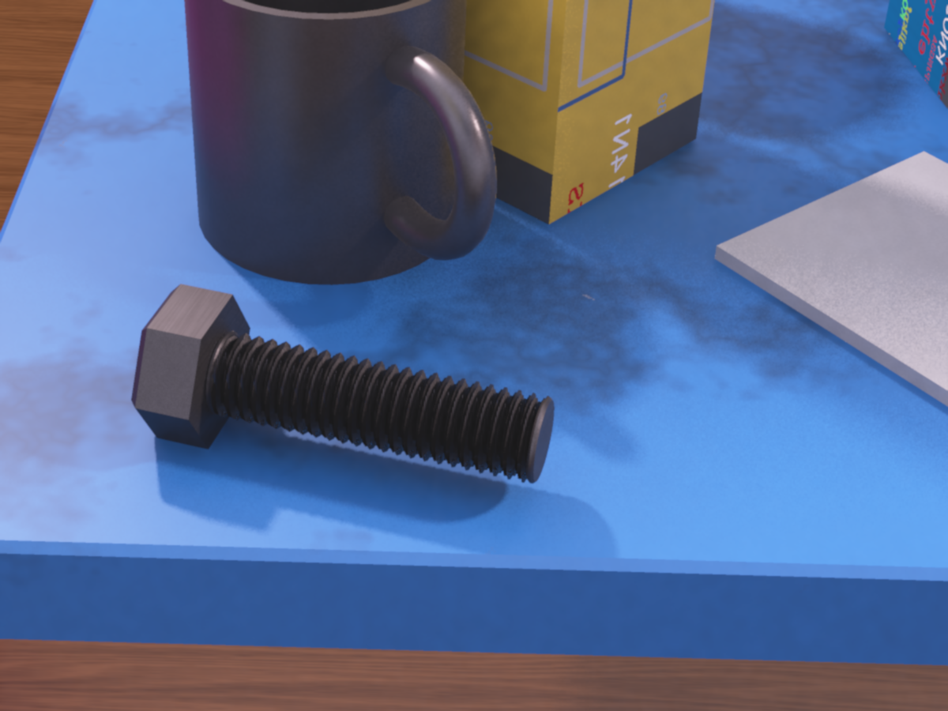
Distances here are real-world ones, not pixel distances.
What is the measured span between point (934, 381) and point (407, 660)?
37.64 inches

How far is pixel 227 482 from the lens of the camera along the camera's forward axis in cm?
38.7

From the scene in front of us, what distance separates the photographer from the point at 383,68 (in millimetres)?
417

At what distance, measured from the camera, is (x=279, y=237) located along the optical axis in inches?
17.43

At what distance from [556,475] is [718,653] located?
0.176 ft

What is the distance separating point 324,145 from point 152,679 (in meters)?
0.954

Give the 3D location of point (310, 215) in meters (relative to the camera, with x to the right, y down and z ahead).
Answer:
(-0.041, -0.035, 0.437)

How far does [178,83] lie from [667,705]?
0.881m

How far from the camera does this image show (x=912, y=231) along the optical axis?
0.474m

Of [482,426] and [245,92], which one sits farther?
[245,92]

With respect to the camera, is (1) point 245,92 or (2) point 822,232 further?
(2) point 822,232

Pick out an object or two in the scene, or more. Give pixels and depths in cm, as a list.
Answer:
- mug (336, 136): 42.4 cm

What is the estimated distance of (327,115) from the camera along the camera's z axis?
42.0 cm

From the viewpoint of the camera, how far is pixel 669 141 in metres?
0.506

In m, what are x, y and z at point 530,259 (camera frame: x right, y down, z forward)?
(0.015, -0.026, 0.463)

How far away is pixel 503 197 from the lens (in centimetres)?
48.4

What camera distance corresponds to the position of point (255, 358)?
386mm

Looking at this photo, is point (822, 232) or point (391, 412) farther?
point (822, 232)
